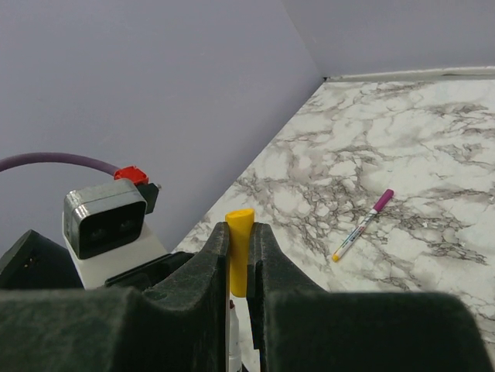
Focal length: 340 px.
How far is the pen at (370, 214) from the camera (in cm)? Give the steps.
Physical size ≈ 14.0 cm
Edges: (333, 259), (391, 190)
Apparent size = √((391 - 333)² + (259 - 190)²) = 90 px
Depth = focal length · physical size / apparent size = 340 · 14.0 / 90 = 52.9 cm
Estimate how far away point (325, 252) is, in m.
0.522
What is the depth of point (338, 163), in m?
0.645
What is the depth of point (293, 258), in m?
0.549
